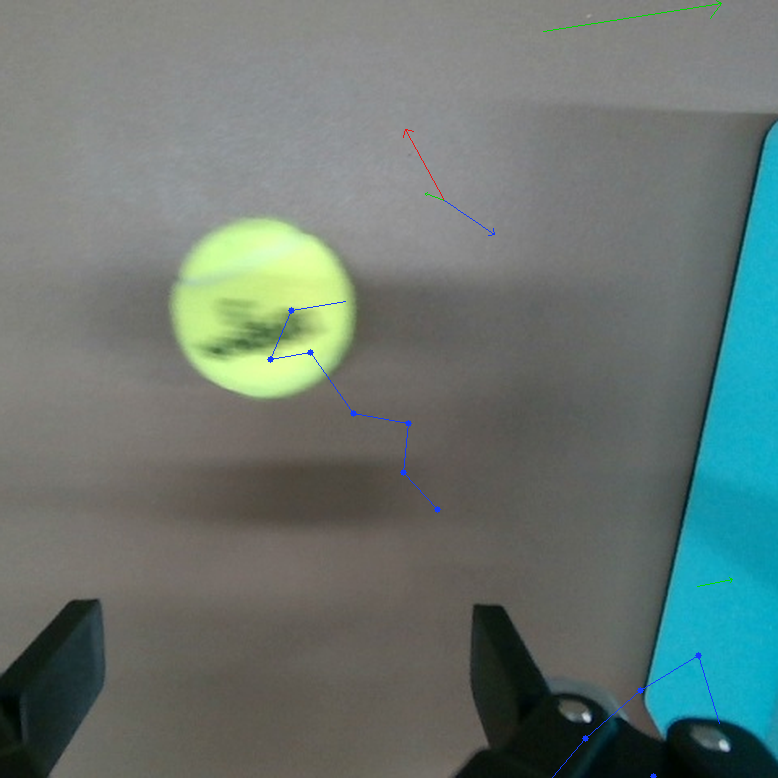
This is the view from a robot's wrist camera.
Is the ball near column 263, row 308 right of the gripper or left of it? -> Left.
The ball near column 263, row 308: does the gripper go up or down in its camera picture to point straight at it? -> Up.
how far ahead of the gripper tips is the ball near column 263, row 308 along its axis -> 5.5 centimeters.
